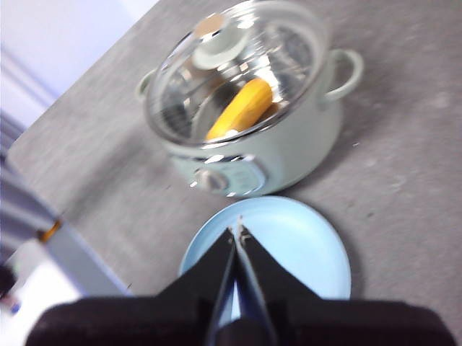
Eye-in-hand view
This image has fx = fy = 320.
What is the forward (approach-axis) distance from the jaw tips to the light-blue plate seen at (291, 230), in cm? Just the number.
23.1
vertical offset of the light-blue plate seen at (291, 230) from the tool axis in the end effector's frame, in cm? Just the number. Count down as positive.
13.9
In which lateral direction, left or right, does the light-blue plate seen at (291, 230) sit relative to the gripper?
right
